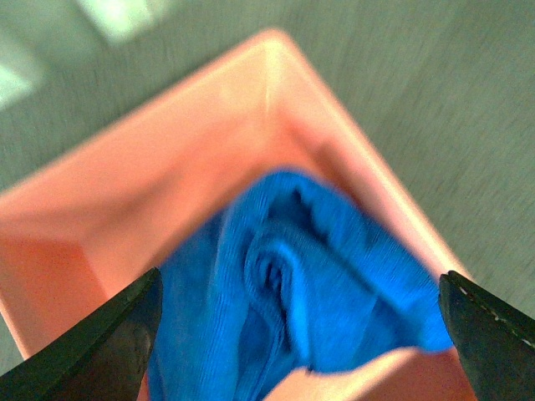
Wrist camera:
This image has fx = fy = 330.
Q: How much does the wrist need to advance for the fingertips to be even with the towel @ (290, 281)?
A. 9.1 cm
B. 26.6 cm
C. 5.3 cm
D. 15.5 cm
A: A. 9.1 cm
